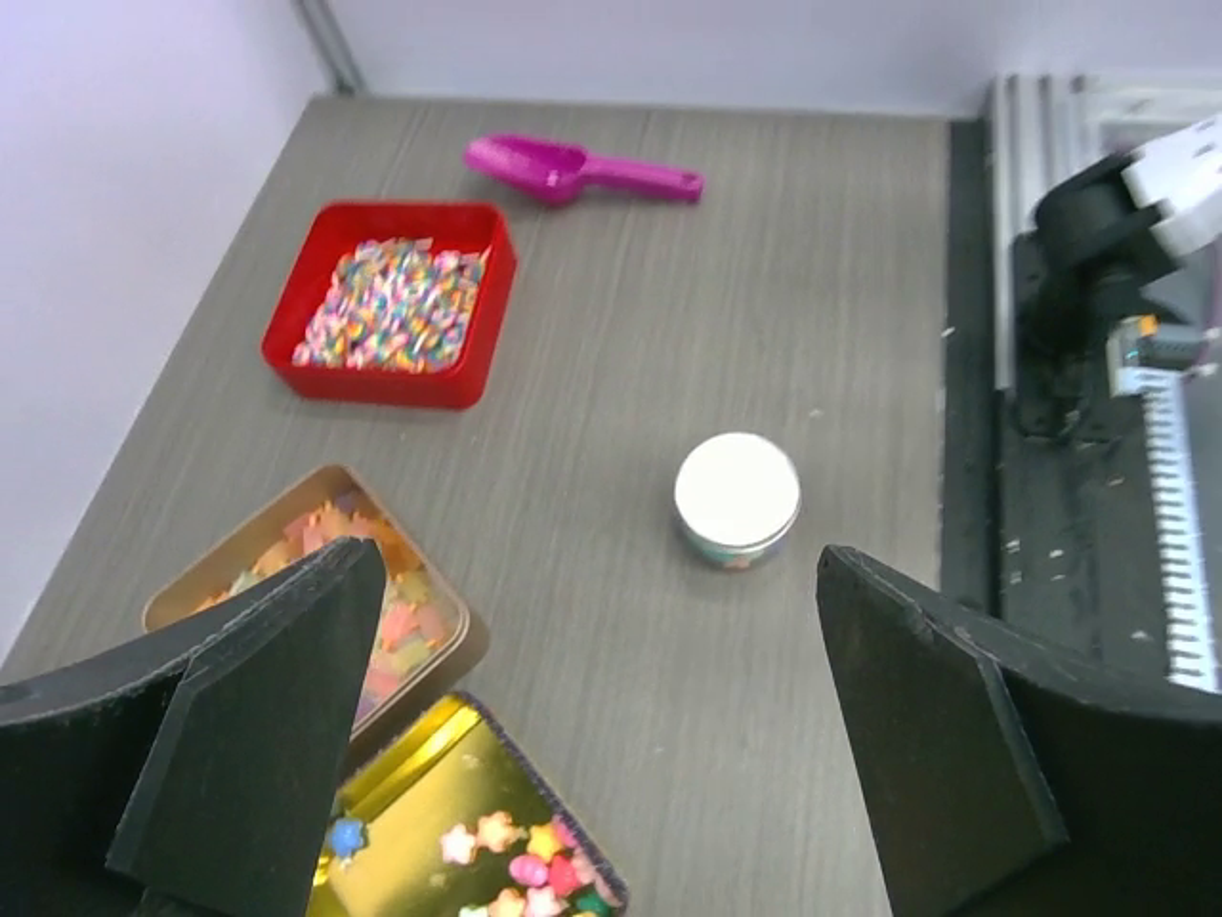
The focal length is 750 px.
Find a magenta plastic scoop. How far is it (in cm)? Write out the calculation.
Pixel: (548, 170)
Edge pixels: (464, 157), (699, 198)
Span in pixels = sqrt((699 - 464)**2 + (198 - 157)**2) = 239 px
Real span ~ 22.6 cm
Depth = focal length * real span / span in pixels = 750 * 22.6 / 239 = 70.9 cm
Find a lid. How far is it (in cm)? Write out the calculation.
Pixel: (736, 486)
Edge pixels: (695, 448), (778, 532)
Span in pixels = sqrt((778 - 695)**2 + (532 - 448)**2) = 118 px
Real span ~ 8.1 cm
Depth = focal length * real span / span in pixels = 750 * 8.1 / 118 = 51.5 cm
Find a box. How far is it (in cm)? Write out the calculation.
Pixel: (461, 228)
Edge pixels: (284, 291), (504, 310)
Span in pixels = sqrt((504 - 284)**2 + (310 - 291)**2) = 221 px
Real span ~ 19.8 cm
Depth = focal length * real span / span in pixels = 750 * 19.8 / 221 = 67.2 cm
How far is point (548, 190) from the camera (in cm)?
71.0
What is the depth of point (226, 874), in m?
0.089
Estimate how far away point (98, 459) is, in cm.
65.0
